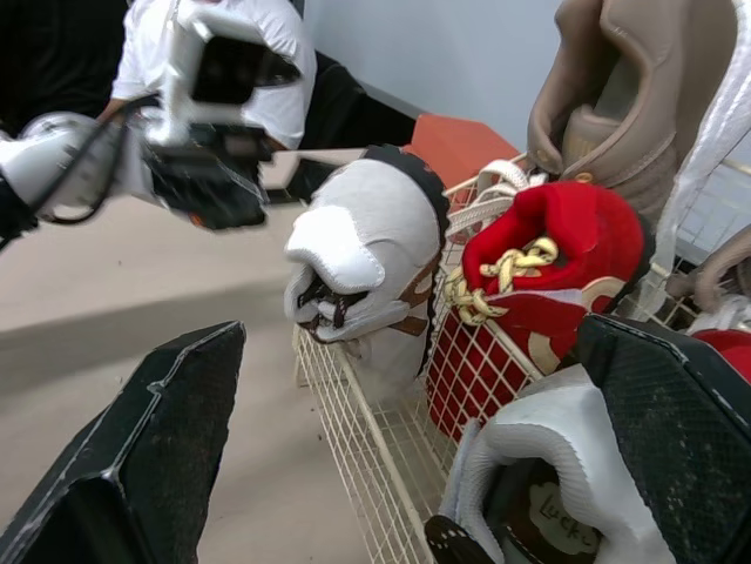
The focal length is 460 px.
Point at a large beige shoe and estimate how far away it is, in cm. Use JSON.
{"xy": [640, 65], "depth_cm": 21.3}
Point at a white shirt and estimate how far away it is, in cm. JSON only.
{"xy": [153, 18], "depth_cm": 89.7}
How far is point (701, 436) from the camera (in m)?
0.066
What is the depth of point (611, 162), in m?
0.229
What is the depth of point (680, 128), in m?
0.225
